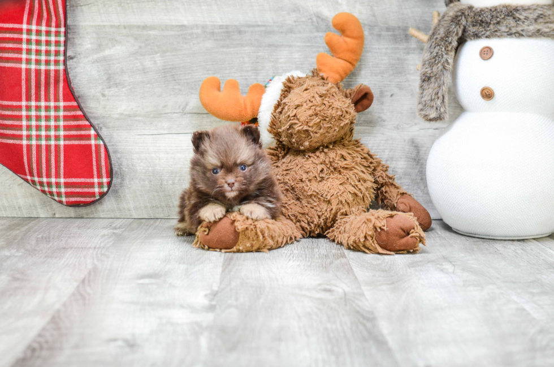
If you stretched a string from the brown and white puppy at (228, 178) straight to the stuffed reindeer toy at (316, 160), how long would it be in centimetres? 15.8
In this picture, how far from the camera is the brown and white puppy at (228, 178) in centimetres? 85.2
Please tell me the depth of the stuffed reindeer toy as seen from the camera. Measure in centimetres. 94.6
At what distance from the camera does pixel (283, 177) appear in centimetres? 96.0
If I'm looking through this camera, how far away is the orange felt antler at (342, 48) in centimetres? 97.0
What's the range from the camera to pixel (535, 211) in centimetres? 89.9
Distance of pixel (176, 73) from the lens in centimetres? 104.4
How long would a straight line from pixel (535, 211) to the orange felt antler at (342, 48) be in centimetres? 36.8
